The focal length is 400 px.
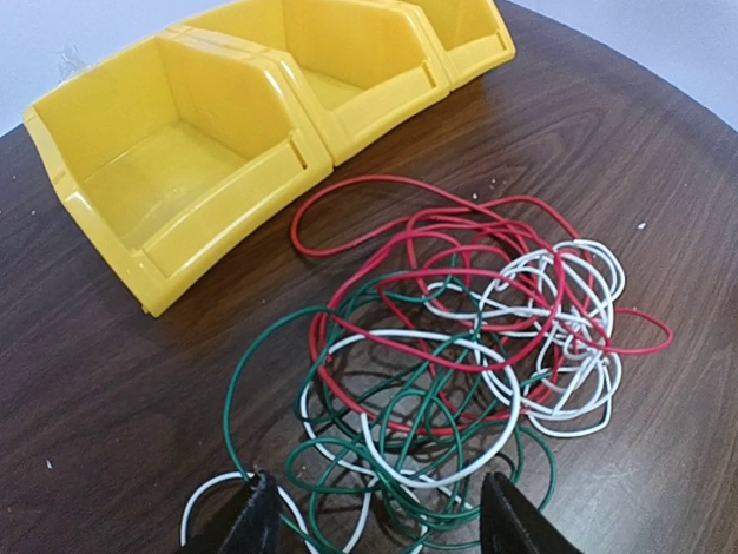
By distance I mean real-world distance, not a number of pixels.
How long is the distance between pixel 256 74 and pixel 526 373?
0.659 feet

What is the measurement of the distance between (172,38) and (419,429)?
27.7 cm

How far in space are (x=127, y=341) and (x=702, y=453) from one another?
0.302 m

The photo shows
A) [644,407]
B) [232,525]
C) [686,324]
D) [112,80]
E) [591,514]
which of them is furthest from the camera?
[112,80]

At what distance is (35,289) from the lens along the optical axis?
191 millimetres

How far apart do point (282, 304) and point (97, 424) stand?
111 millimetres

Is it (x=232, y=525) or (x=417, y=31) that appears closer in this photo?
(x=232, y=525)

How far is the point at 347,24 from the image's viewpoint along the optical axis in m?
0.266

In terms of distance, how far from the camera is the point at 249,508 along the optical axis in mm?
72

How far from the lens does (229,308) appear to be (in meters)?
0.188

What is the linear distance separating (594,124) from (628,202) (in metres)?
0.103

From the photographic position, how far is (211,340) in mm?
177

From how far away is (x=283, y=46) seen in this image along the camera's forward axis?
1.045ft

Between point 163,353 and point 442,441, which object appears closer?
point 442,441

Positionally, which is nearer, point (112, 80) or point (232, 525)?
point (232, 525)

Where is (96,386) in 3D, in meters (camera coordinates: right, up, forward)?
(-0.135, -0.053, 0.160)

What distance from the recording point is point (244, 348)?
17.5cm

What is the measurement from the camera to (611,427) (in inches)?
6.03

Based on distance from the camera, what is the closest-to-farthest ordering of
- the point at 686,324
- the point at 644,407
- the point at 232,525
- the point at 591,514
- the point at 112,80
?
1. the point at 232,525
2. the point at 591,514
3. the point at 644,407
4. the point at 686,324
5. the point at 112,80

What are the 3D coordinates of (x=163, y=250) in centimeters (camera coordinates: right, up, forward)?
(-8.7, 1.2, 15.3)

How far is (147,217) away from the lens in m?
0.219

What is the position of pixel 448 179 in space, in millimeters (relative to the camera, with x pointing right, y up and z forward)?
(50, 62, 244)

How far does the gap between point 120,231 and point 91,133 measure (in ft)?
0.271
